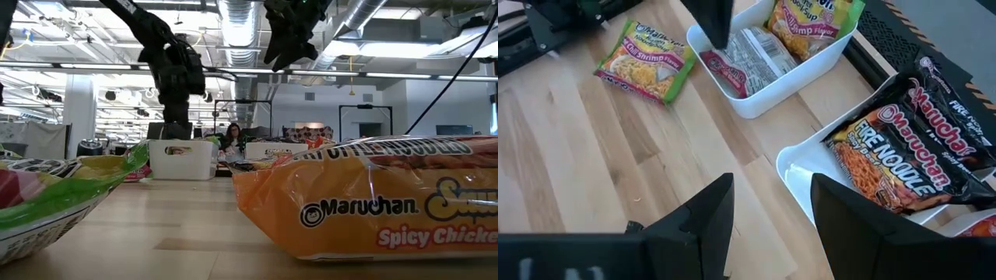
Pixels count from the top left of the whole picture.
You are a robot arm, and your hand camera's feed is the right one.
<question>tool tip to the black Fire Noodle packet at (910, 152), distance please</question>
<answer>About 21.3 centimetres.</answer>
